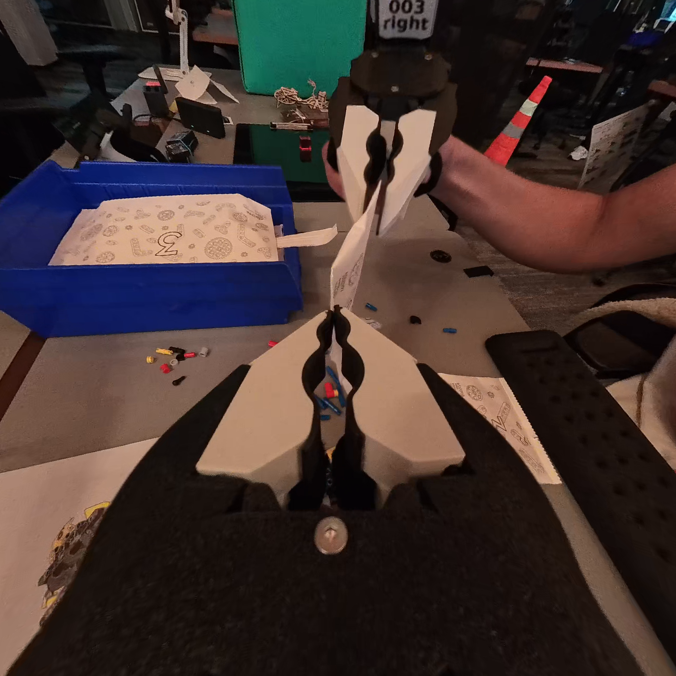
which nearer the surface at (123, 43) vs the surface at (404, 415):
the surface at (404, 415)
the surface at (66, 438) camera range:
249 mm
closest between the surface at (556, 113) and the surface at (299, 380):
the surface at (299, 380)
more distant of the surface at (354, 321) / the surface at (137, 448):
the surface at (137, 448)
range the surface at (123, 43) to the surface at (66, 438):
6876 mm
